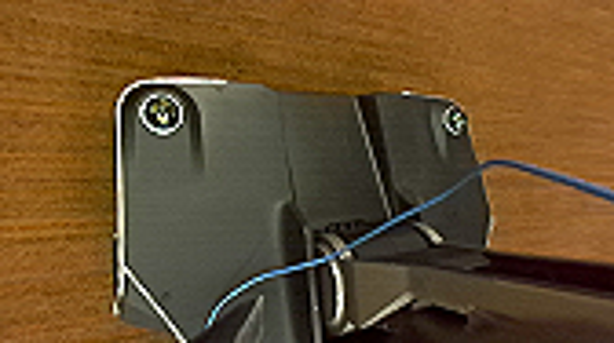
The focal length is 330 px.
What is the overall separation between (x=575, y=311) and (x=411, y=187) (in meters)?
0.39

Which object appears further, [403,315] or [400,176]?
[400,176]

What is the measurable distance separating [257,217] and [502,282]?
0.30 meters

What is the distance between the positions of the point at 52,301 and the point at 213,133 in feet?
1.52

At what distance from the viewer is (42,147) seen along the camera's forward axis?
24.27 inches

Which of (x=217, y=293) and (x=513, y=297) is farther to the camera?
(x=217, y=293)

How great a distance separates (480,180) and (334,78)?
38.6cm

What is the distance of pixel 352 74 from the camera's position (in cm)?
85.1

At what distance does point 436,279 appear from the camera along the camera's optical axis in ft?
1.00

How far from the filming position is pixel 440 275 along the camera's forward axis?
0.30 metres

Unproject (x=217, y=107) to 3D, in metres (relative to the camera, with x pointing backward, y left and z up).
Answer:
(-0.481, 0.129, 0.093)

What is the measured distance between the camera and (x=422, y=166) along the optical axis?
613 mm

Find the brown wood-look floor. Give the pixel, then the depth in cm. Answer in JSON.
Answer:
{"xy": [74, 45], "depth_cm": 66.3}

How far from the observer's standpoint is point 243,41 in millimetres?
801

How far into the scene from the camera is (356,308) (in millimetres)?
384

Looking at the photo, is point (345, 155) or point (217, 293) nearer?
point (217, 293)

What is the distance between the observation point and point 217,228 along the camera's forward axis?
0.44m

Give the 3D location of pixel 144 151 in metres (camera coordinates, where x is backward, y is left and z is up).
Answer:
(-0.429, 0.210, 0.026)
